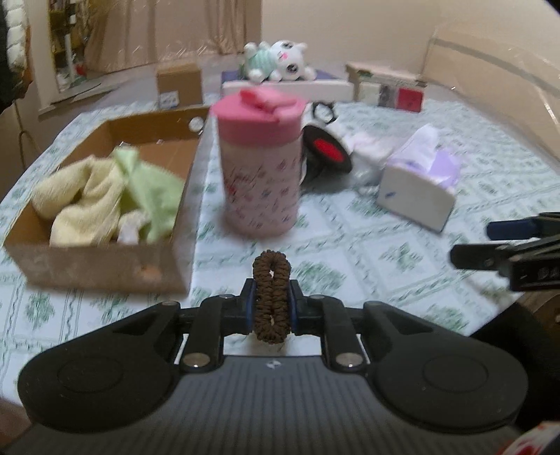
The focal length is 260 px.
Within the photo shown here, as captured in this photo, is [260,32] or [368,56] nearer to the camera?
[260,32]

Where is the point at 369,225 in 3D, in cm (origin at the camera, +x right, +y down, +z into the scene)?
(11.3, 0.5, 29.2)

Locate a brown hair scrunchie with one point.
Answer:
[271, 279]

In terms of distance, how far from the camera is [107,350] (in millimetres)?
54

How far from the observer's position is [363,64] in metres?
0.71

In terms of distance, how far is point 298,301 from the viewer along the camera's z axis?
0.348 ft

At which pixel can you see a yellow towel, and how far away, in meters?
(80,195), 0.238 meters

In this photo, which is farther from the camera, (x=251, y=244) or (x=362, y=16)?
(x=362, y=16)

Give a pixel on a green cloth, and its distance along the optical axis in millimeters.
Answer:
(146, 195), 247 millimeters

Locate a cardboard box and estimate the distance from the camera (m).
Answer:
[105, 269], 0.189 m

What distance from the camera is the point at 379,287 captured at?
0.23 meters

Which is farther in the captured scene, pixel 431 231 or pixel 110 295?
pixel 431 231

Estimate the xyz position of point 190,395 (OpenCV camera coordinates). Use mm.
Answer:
(-18, 39, 47)

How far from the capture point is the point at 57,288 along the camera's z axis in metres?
0.20

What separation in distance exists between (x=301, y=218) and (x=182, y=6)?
217.6cm

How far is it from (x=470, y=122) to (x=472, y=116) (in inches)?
6.69

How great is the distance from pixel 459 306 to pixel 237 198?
0.26 m

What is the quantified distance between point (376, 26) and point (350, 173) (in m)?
1.59

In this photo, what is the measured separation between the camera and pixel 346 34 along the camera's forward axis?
126.3 centimetres

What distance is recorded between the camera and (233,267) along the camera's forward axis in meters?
0.25

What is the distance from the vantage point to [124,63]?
163.2cm
